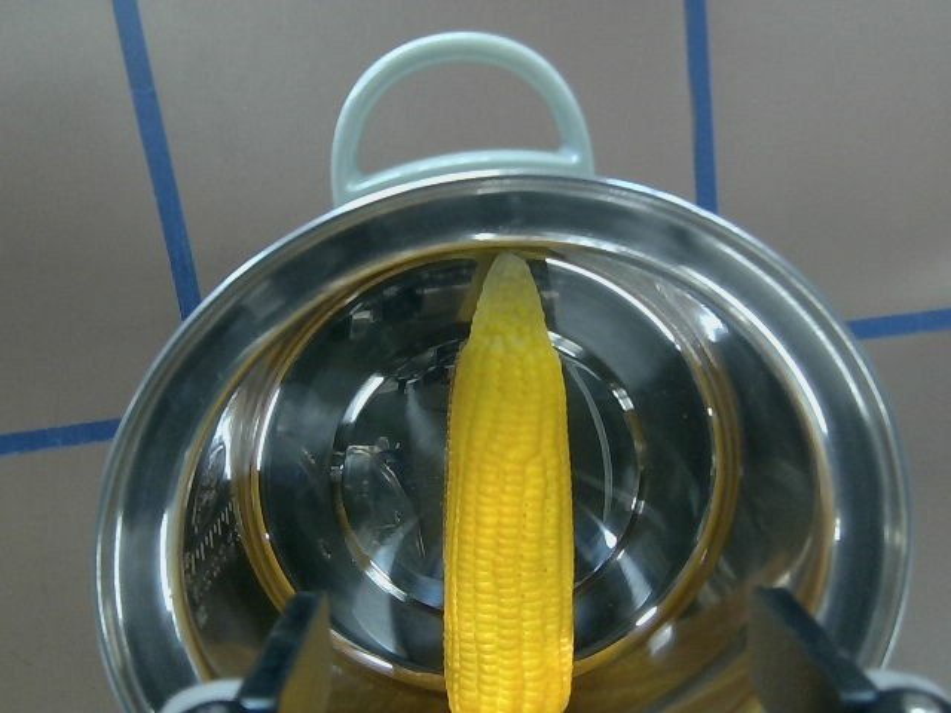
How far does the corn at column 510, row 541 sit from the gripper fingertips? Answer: approx 0.075m
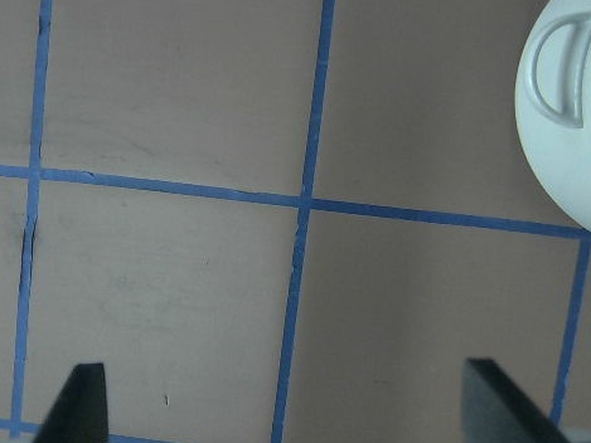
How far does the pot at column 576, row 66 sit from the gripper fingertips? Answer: approx 0.318m
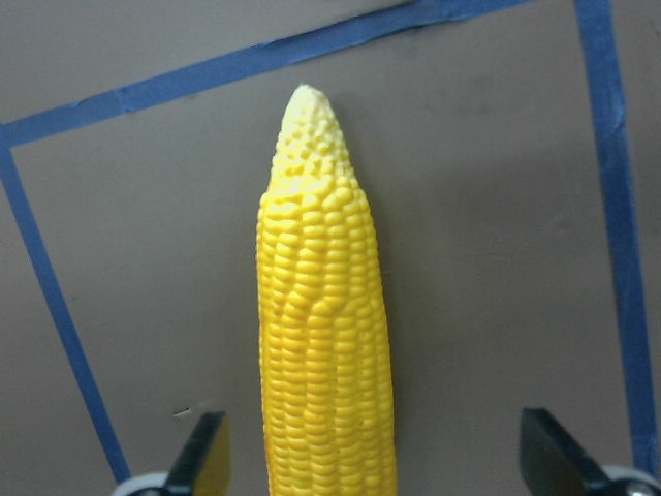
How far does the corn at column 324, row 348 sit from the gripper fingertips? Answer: approx 0.031m
